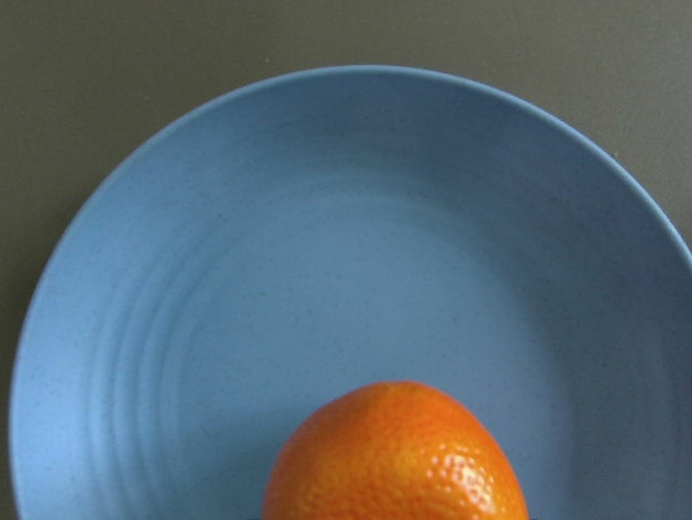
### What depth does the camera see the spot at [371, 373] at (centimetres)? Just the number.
18.0

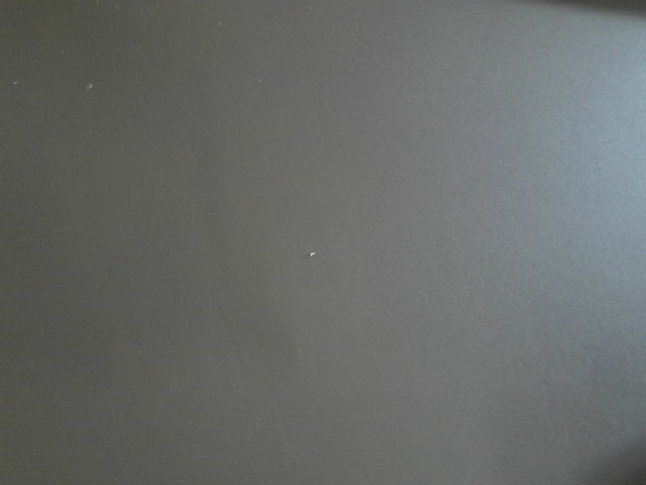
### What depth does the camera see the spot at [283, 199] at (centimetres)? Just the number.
24.3

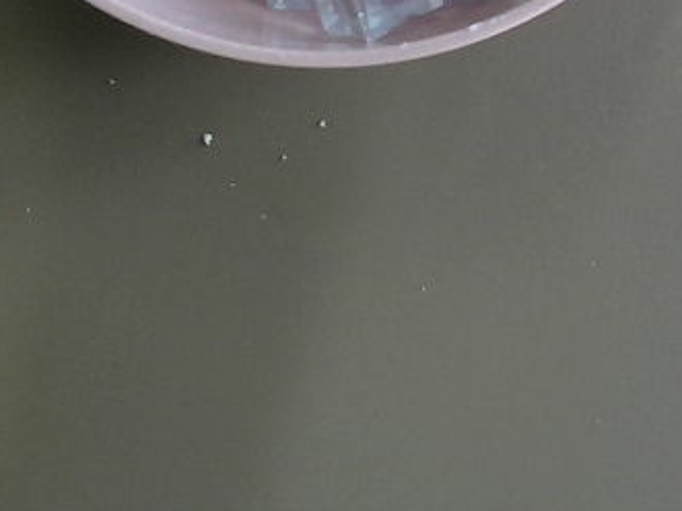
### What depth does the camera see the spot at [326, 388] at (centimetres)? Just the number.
31.3

